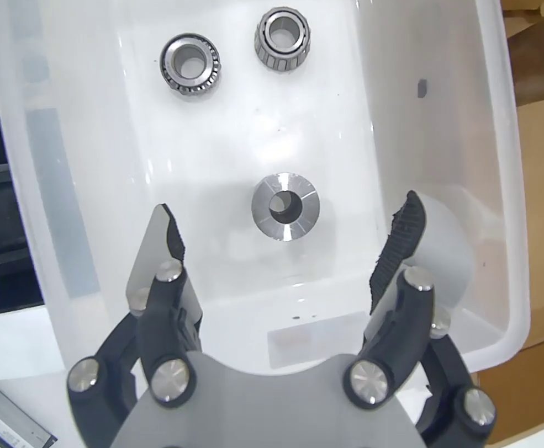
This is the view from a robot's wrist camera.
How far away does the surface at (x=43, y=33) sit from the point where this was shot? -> ~16.2 centimetres.
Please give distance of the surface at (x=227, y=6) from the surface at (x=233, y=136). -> ~9.0 centimetres.
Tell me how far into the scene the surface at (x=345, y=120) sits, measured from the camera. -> ~18.5 centimetres.
